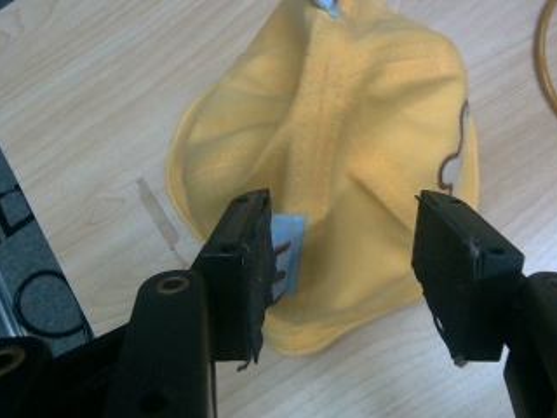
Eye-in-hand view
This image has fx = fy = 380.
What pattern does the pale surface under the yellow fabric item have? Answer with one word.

Woodgrain

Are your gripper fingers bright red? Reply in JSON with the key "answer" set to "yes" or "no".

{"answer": "no"}

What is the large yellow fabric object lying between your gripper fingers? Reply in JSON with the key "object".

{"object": "hat"}

So how far away from us is the spot at (289,237) in this picture?

roughly 0.135 m

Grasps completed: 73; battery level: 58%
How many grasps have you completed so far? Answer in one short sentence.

I have completed 73 grasps so far.

Figure out whether the point at (11,21) or the point at (538,230) is nearer the camera.

the point at (538,230)

What is the depth value of the hat at (350,157)?

roughly 0.147 m

camera to the point at (260,86) distance pls

roughly 0.182 m

